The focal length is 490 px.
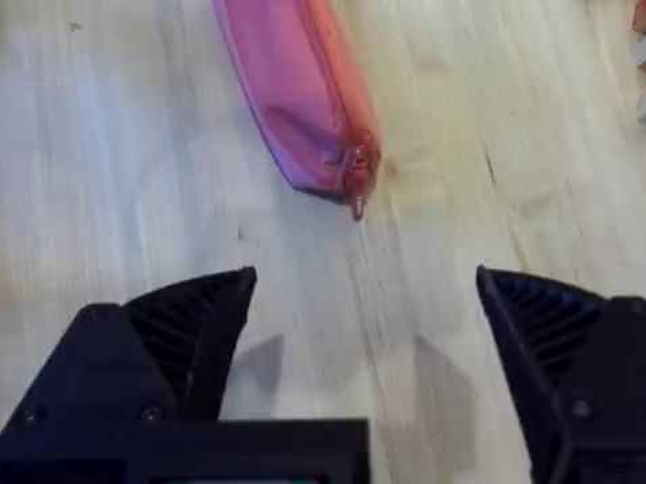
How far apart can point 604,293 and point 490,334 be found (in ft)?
0.35

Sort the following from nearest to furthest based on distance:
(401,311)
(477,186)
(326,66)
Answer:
(326,66) → (401,311) → (477,186)

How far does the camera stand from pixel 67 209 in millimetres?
380

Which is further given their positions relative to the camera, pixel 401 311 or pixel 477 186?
pixel 477 186

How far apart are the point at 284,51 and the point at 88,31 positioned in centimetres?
18.2

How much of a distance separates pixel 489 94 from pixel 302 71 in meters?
0.18

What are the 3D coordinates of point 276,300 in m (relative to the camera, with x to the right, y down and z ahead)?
(-0.034, 0.044, 0.373)

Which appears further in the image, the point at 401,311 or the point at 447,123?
the point at 447,123

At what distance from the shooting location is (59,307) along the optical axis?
36.5 centimetres

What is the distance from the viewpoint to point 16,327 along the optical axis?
0.36 meters

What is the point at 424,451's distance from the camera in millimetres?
353

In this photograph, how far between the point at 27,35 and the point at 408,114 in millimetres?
312

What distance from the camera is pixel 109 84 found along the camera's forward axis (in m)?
0.40

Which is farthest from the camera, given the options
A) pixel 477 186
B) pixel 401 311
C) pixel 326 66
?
pixel 477 186

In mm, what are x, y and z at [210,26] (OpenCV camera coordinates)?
(-94, -182, 420)

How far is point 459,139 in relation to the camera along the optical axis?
411 millimetres

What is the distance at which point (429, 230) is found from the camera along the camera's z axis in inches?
15.38

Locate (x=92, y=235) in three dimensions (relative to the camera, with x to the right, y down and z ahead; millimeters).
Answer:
(-169, -5, 377)

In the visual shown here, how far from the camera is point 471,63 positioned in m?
0.43

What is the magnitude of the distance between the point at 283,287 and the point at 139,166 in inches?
5.72

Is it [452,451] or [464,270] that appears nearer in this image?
[452,451]

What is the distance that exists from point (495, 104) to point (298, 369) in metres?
0.28

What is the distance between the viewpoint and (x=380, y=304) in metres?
0.38
